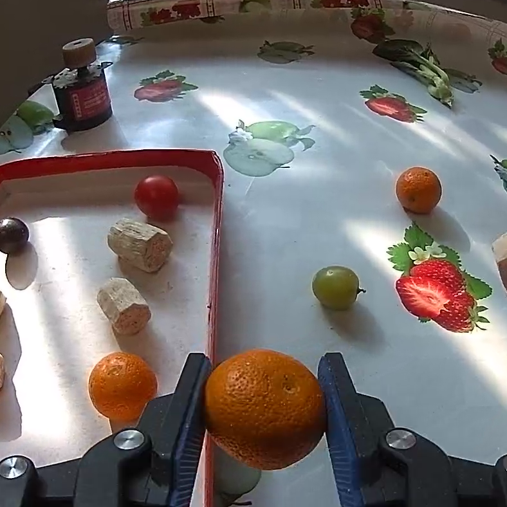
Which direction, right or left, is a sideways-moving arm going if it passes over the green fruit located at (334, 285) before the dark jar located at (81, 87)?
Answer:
left
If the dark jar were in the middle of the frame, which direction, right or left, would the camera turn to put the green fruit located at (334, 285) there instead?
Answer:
right
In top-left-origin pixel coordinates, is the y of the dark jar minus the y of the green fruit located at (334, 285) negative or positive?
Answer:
negative
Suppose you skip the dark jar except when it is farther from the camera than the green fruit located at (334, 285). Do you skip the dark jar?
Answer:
no
